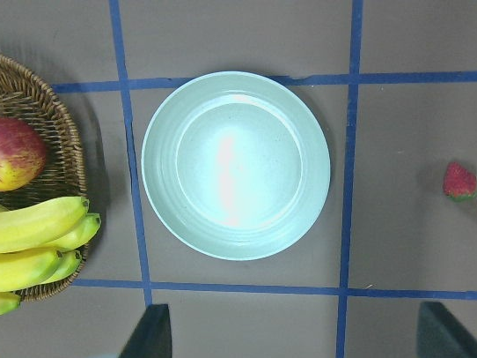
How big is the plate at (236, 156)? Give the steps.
Actual size ≈ 20.0 cm
Opposite edges: (235, 71), (235, 259)
Apparent size = 259 - 71 = 188 px
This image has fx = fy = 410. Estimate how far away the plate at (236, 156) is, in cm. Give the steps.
Depth = focal length · actual size / apparent size = 410 · 20.0 / 188 = 43.6 cm
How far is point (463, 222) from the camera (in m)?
0.441
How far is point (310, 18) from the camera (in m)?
0.396
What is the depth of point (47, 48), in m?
0.432
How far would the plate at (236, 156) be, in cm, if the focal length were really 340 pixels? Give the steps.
Depth = focal length · actual size / apparent size = 340 · 20.0 / 188 = 36.2 cm
